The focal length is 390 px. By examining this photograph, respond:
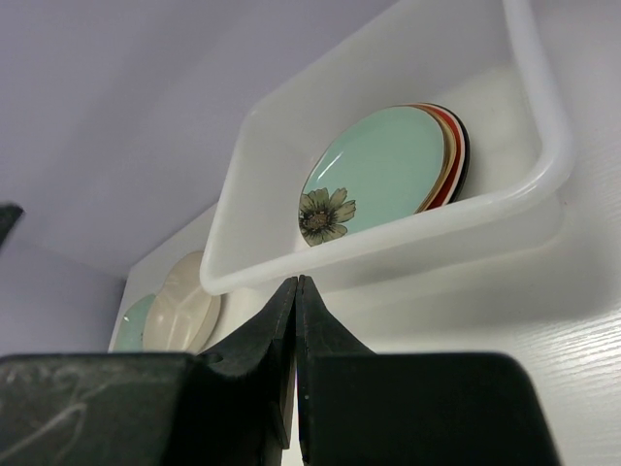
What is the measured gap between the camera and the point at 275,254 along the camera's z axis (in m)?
0.516

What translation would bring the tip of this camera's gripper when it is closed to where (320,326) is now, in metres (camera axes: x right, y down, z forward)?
(0.007, 0.003, -0.054)

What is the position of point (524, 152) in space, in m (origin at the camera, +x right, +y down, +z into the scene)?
(0.205, -0.080, 0.368)

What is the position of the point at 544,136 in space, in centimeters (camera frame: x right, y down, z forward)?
(14.2, -6.1, 23.2)

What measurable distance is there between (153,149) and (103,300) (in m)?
0.472

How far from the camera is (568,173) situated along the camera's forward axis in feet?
0.737

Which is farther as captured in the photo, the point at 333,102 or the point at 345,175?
the point at 333,102

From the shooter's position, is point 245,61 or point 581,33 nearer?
point 581,33

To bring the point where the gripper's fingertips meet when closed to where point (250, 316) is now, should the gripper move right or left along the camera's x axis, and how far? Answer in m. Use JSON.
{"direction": "left", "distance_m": 0.085}

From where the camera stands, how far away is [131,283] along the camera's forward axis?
95.3 centimetres

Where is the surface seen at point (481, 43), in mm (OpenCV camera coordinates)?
(190, -216, 426)

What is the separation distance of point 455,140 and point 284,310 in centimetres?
31.7

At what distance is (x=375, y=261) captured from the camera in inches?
14.43

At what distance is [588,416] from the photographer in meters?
0.252

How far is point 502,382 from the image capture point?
0.032m

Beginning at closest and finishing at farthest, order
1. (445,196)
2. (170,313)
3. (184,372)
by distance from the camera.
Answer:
(184,372) → (445,196) → (170,313)

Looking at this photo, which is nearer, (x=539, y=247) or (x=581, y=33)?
(x=539, y=247)

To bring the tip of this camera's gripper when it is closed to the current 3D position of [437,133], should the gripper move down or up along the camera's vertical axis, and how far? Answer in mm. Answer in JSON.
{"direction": "up", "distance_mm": 121}

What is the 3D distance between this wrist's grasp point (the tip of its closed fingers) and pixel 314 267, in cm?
18.8

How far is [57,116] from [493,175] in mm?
684

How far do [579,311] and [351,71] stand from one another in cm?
37.1

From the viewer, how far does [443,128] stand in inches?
14.85

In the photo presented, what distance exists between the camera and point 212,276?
17.35 inches

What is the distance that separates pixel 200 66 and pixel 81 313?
2.179 ft

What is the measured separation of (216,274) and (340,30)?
0.392 meters

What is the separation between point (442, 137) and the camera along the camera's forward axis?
0.369 metres

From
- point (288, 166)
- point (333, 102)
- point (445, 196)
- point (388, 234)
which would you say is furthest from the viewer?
point (288, 166)
